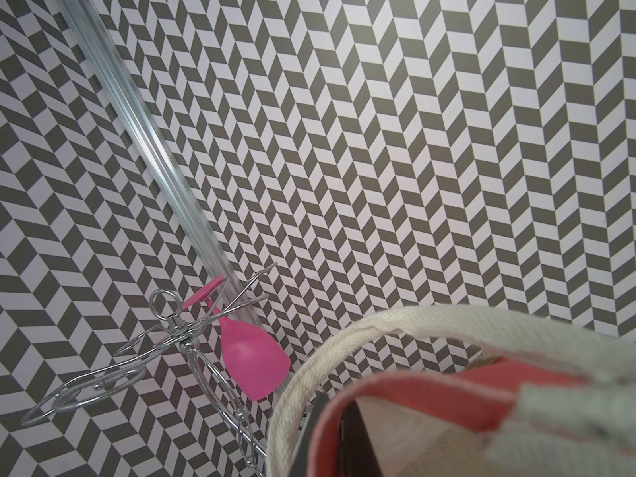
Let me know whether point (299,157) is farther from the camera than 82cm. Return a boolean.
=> false
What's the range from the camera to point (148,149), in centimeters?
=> 43.1cm
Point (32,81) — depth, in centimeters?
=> 33.8cm
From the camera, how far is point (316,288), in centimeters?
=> 45.7cm
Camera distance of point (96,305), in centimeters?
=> 32.8cm
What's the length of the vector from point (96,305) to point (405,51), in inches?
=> 18.5in
